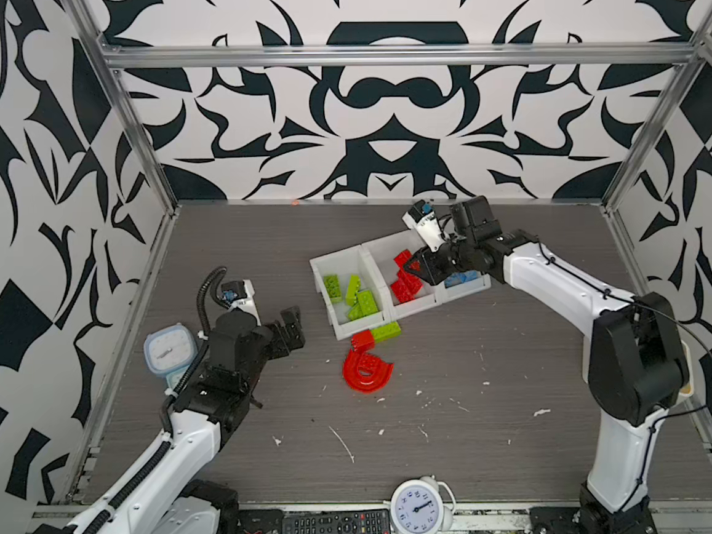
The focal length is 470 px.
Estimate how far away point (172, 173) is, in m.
1.218
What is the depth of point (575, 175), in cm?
123.4
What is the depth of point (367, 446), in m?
0.856
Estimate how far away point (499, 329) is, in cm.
101.1
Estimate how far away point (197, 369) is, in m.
0.643
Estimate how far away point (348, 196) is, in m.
1.279
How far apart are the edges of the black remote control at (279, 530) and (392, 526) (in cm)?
18.1
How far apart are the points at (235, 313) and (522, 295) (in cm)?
41.4
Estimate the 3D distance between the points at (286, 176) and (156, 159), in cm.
32.3
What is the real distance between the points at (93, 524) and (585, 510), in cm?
62.7
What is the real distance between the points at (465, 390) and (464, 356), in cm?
7.5
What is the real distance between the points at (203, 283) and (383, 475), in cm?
48.0
